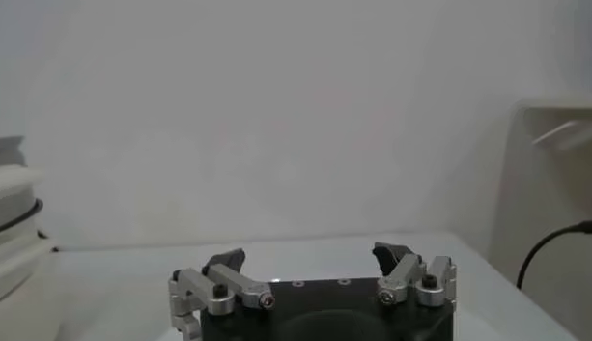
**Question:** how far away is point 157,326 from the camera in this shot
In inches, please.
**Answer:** Approx. 13.9 in.

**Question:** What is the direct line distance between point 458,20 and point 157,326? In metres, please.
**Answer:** Approx. 0.572 m.

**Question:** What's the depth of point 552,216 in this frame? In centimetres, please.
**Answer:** Approx. 49.8 cm.

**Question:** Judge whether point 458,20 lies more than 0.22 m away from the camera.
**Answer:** Yep.

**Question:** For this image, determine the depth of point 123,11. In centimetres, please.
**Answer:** Approx. 48.2 cm.

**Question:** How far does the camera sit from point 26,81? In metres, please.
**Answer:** Approx. 0.512 m.

